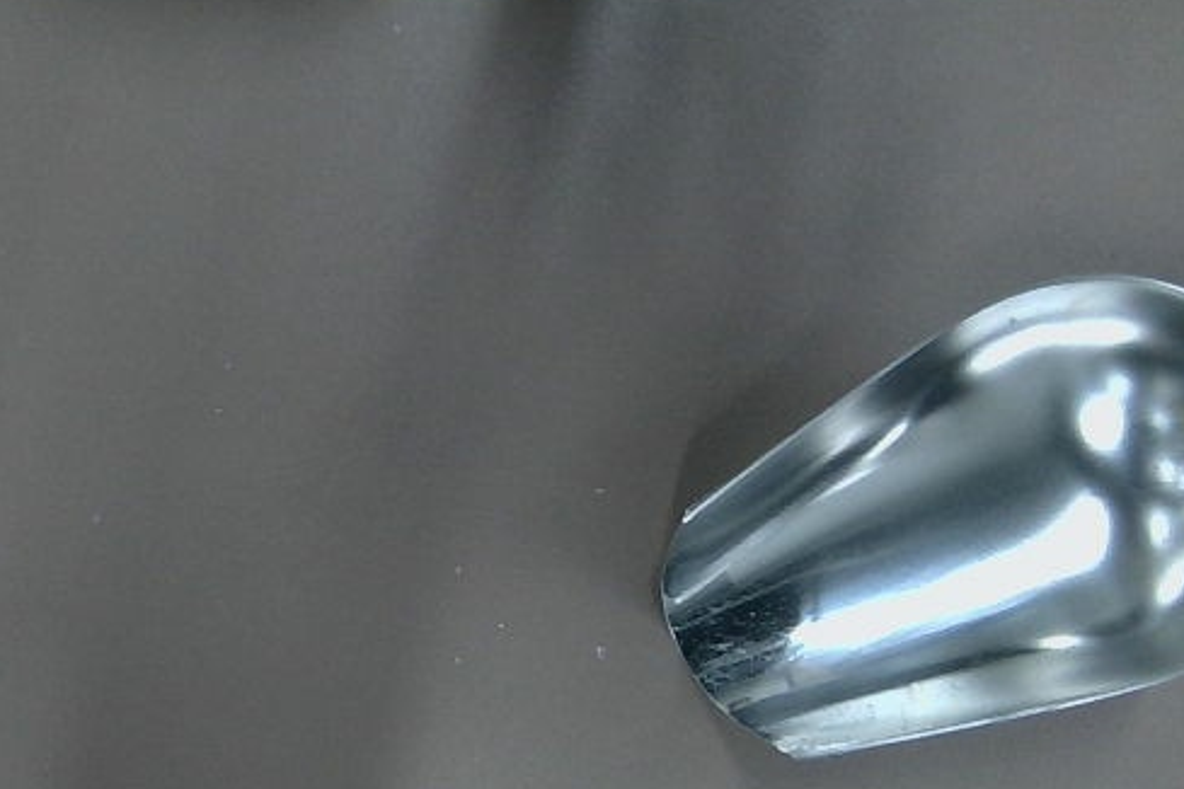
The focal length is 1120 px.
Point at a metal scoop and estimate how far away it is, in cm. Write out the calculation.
Location: (991, 538)
Endpoints: (922, 346), (1000, 718)
Apparent size = sqrt((1000 - 922)^2 + (718 - 346)^2) = 380 px
True size ≈ 9.6 cm
Depth = focal length * true size / apparent size = 1120 * 9.6 / 380 = 28.3 cm
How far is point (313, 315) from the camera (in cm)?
30.0
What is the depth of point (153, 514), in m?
0.302
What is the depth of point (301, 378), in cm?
30.0
